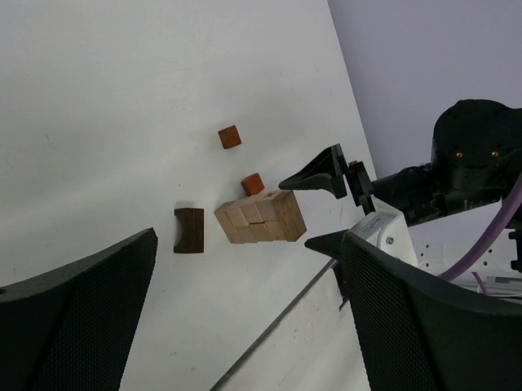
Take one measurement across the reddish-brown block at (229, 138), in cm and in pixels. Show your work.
Physical size: about 3.1 cm
Endpoints: (226, 127), (233, 147)
Apparent size = sqrt((233 - 226)^2 + (147 - 127)^2) = 21 px
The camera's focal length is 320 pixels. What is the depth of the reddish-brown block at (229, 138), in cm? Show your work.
Distance = focal length * physical size / apparent size = 320 * 3.1 / 21 = 47.2 cm
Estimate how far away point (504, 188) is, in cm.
27.2
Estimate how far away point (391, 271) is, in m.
0.095
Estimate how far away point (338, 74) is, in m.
0.799
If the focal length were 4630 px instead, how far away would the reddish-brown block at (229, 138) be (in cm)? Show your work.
Distance = focal length * physical size / apparent size = 4630 * 3.1 / 21 = 683.5 cm
